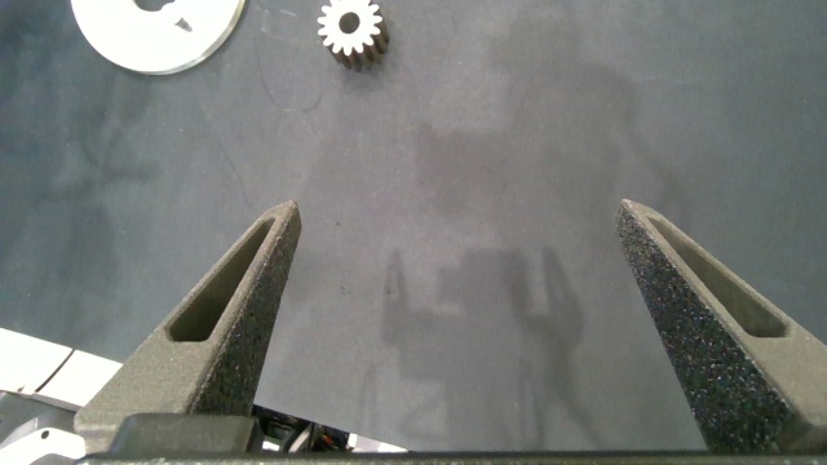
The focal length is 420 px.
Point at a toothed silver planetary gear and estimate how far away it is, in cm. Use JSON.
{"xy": [354, 27], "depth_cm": 27.7}
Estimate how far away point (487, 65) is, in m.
0.281
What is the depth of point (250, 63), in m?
0.304
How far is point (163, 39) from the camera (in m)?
0.303
